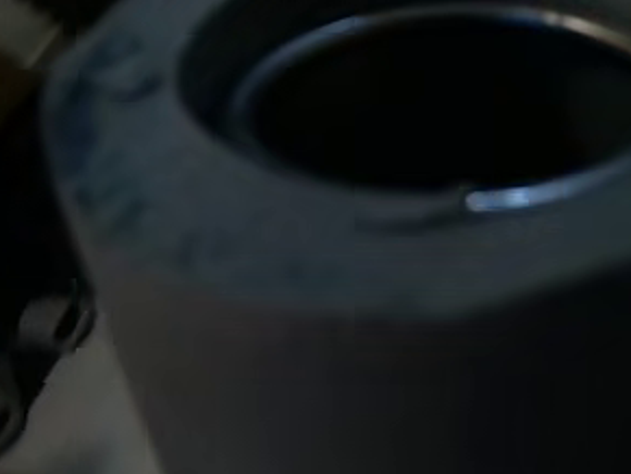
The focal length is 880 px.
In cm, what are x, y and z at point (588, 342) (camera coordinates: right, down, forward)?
(2.0, 0.8, 6.4)

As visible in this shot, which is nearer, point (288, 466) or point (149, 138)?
point (288, 466)

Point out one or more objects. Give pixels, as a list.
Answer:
- grip (453, 103)

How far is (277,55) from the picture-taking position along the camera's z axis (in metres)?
0.097

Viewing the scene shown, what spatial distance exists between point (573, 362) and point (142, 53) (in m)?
0.054

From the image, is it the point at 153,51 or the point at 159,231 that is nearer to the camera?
the point at 159,231

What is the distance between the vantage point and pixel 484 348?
0.220 ft

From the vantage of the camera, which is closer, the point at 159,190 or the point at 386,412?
the point at 386,412

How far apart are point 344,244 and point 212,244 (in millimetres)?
11

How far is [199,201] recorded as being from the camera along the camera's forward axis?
8.1cm

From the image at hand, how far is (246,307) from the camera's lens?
6.1cm

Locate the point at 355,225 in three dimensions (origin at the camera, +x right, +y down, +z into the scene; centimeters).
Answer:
(0.3, -0.1, 7.4)

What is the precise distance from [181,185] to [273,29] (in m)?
0.024

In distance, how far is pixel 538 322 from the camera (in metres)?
0.070

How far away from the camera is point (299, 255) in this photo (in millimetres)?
76

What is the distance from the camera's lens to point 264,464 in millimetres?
66

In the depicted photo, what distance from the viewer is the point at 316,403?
0.061m

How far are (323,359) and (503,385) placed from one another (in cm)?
1.6
